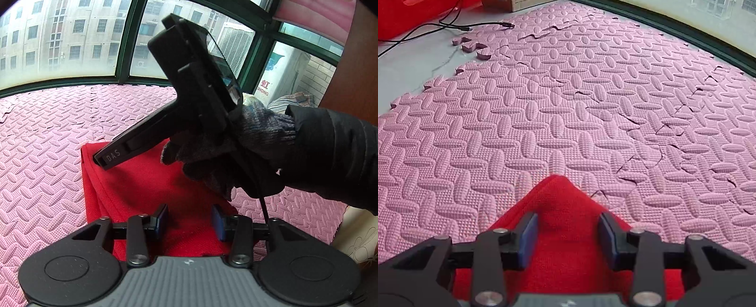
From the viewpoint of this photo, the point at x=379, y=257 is 6.5 inches away.
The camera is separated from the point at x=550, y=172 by 9.3 inches.
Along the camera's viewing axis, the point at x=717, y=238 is 7.5 inches out.
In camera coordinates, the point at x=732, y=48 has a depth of 17.5 inches.
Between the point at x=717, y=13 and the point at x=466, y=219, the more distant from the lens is the point at x=717, y=13.
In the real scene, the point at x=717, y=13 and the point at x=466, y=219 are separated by 22.3 inches, point to point.
